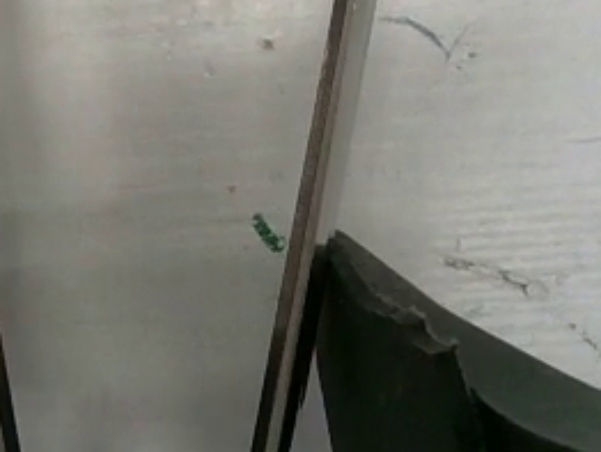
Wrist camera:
How far would I have to move to get from the point at (x=443, y=290) to the point at (x=510, y=196) in a straight line? Give it in millimetres.
approximately 21 millimeters

Can you see whether the point at (x=404, y=324) or the point at (x=182, y=113) is farther from the camera?
the point at (x=182, y=113)

Say the depth of the point at (x=510, y=196). Give it in millimetres.
approximately 168 millimeters

